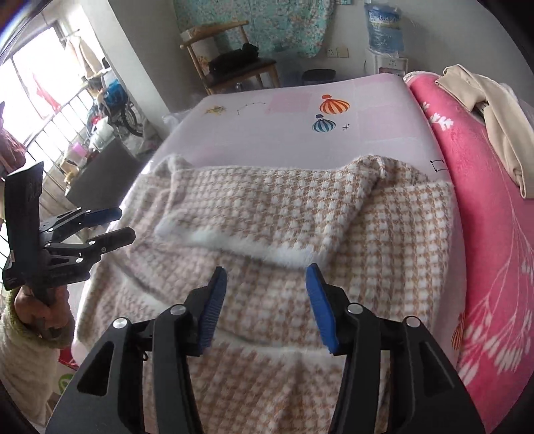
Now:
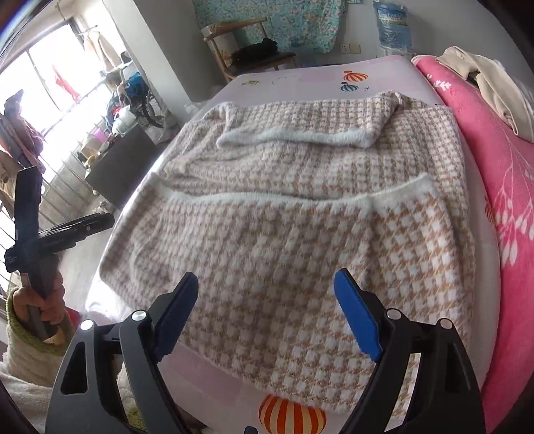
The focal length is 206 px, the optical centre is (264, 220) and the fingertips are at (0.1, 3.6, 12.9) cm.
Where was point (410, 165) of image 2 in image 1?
[366, 300]
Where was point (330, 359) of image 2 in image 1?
out of view
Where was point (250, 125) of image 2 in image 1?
[191, 204]
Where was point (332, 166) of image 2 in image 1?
[269, 296]
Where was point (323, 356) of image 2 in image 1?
out of view
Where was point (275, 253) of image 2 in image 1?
[205, 383]
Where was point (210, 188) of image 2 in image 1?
[153, 290]
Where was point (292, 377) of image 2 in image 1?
out of view
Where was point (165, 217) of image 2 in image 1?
[119, 307]
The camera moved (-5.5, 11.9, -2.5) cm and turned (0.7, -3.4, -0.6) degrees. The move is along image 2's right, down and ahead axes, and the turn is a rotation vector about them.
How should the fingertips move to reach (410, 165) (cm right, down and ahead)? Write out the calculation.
Same point in image 1: (366, 300)
Lens distortion: too large to triangulate
Depth by eye ≈ 15.9 cm
Right of the camera ≈ 14.2 cm
Down from the camera ≈ -5.4 cm
From the fingertips = (right, down, depth) - fingertips = (14.2, -5.4, 15.9) - (0.1, 3.6, 12.9) = (14.1, -9.0, 3.0) cm
Would closing now pinch that exact spot? no
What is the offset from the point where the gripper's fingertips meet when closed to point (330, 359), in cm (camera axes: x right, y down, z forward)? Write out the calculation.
Same point in image 1: out of view, so can't triangulate
Depth by eye ≈ 11.7 cm
Right of the camera ≈ 4.7 cm
Down from the camera ≈ 9.9 cm
From the fingertips = (right, down, depth) - fingertips = (4.7, 9.9, 11.7) - (0.1, 3.6, 12.9) = (4.6, 6.3, -1.2) cm
Would closing now pinch that exact spot? no
